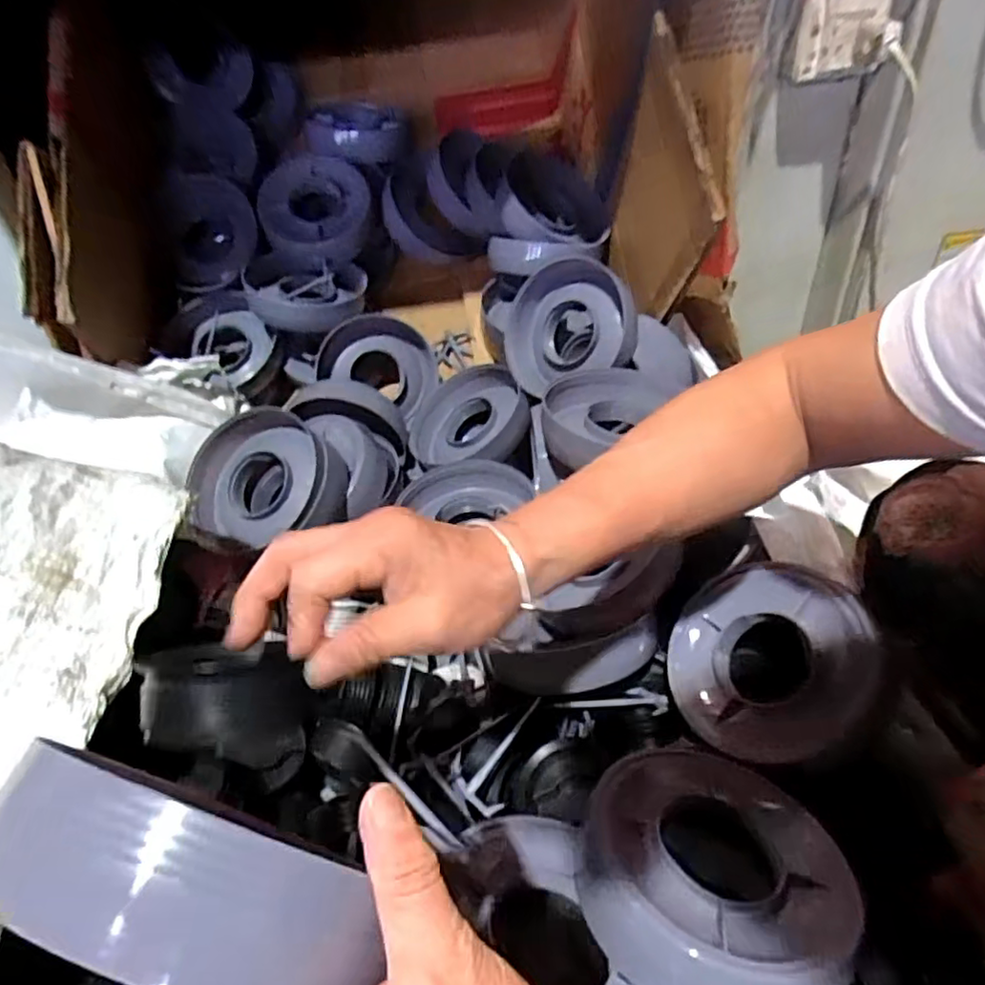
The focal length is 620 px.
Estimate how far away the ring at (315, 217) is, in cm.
82.0
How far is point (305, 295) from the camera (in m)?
0.785
